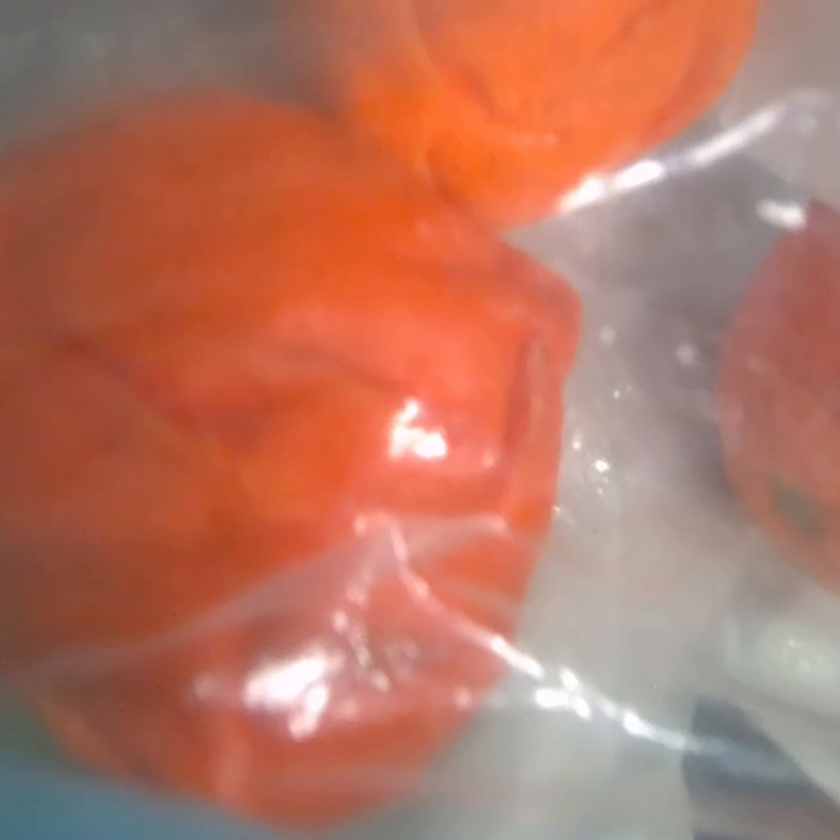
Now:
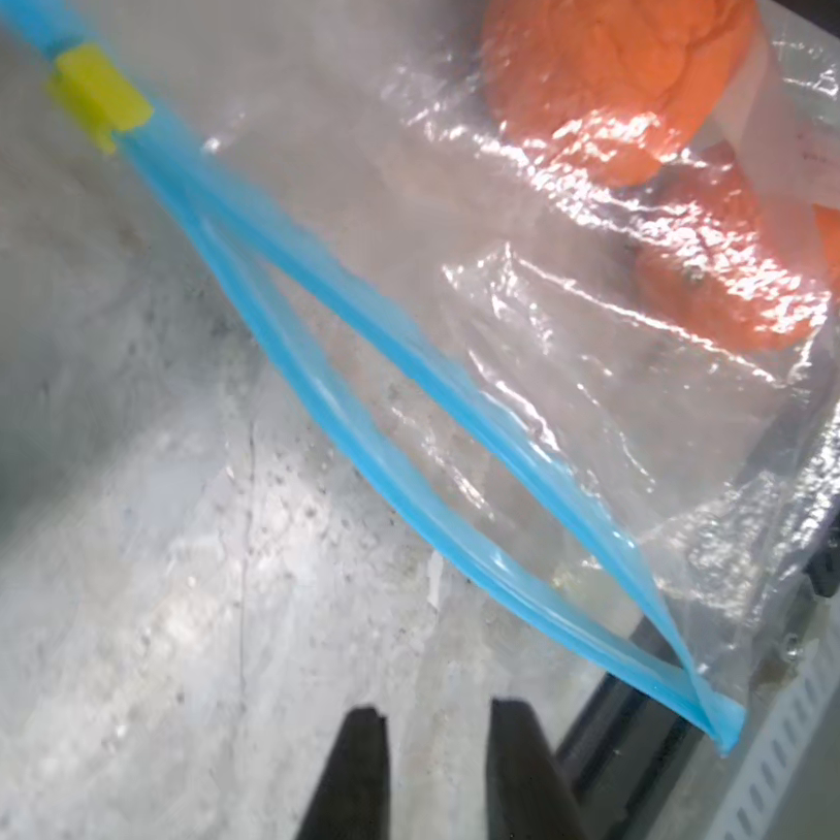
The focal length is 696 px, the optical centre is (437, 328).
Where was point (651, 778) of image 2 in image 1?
out of view
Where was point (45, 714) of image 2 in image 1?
out of view
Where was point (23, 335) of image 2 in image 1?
out of view
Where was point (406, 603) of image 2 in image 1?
out of view
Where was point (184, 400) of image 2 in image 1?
out of view
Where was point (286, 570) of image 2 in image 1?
out of view
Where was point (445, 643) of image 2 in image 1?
out of view
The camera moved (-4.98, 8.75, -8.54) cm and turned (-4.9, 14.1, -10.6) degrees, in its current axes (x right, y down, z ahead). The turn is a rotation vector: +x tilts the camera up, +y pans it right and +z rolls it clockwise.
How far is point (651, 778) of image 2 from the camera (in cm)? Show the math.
Match in image 1: out of view, so can't triangulate
Estimated depth ≈ 25.5 cm
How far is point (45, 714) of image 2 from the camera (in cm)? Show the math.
Match in image 1: out of view, so can't triangulate
Estimated depth ≈ 14.5 cm
